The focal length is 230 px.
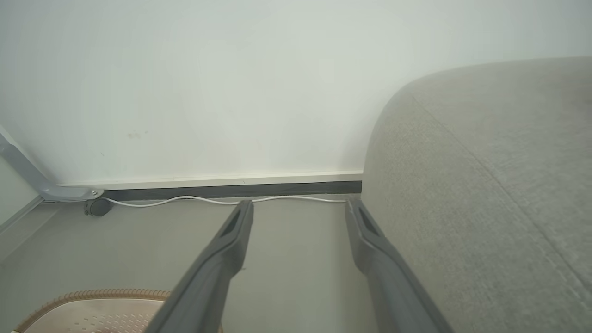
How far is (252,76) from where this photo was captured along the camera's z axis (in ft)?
1.540

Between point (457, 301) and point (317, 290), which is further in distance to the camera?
point (317, 290)

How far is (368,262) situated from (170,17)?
0.534 metres

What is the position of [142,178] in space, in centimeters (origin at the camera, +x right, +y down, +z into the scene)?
(-45.7, -1.8, 67.8)

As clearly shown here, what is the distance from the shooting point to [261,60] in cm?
44.8

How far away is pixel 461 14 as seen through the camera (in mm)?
374

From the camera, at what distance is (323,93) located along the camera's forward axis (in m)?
0.482

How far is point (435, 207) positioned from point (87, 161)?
861 mm

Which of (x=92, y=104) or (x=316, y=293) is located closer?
(x=316, y=293)

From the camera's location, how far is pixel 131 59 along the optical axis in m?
0.461

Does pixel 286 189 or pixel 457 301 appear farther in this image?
pixel 286 189

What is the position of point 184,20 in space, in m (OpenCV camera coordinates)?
(-0.203, -0.302, 0.411)

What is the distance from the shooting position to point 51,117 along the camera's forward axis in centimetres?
56.0

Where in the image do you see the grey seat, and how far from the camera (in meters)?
(485,185), 0.142 meters

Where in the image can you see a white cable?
(208, 200)

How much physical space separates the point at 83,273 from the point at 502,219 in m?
0.759

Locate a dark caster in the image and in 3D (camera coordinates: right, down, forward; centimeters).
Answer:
(98, 207), at (-59.3, 7.0, 67.4)

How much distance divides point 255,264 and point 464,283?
42.2 cm

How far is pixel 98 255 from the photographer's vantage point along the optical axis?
561mm

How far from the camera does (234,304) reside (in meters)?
0.431
